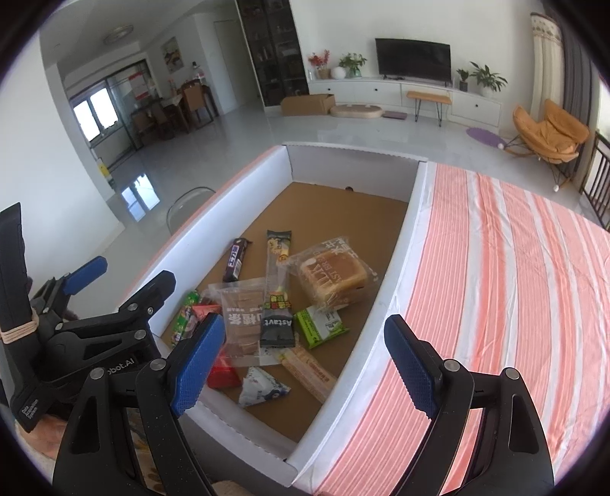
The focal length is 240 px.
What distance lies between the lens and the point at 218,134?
2.813 metres

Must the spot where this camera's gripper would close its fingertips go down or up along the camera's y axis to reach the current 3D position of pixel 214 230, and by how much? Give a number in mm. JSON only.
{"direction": "up", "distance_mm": 74}

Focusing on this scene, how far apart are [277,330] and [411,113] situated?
279.8cm

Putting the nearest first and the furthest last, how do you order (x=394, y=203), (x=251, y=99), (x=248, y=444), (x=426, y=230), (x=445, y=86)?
(x=248, y=444)
(x=426, y=230)
(x=394, y=203)
(x=445, y=86)
(x=251, y=99)

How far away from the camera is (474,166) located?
1.348 m

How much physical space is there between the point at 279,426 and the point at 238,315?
0.151 meters

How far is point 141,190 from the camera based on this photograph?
2.221m

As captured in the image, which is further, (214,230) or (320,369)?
(214,230)

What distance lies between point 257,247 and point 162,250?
0.159 meters

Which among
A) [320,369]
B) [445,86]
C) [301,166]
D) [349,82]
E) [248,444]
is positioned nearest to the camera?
[248,444]

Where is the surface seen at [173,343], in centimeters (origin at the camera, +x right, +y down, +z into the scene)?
(-18.3, 12.8, 28.3)

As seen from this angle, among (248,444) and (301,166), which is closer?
(248,444)

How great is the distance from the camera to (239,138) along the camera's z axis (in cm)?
247.0

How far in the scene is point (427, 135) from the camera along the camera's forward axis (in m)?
1.737

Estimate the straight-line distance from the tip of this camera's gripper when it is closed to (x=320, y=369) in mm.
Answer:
153

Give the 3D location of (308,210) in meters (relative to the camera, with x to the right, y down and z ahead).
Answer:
(0.011, -0.079, 0.436)

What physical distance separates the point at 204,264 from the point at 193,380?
1.034 feet

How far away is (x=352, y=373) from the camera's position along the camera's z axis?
161mm

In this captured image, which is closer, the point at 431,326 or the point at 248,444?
the point at 248,444

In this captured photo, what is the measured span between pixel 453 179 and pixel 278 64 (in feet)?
10.365

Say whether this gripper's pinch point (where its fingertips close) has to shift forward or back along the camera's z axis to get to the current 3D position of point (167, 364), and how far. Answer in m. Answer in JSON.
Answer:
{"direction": "back", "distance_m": 0.061}

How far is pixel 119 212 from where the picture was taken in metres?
2.000

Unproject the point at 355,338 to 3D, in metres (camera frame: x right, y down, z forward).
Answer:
(0.065, 0.102, 0.266)

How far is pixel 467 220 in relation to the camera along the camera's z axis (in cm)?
35.7

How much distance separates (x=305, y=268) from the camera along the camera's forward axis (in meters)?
0.291

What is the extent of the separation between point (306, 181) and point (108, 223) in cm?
194.8

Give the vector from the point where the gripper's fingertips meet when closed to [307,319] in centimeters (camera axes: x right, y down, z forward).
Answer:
(0.6, 4.6, 15.3)
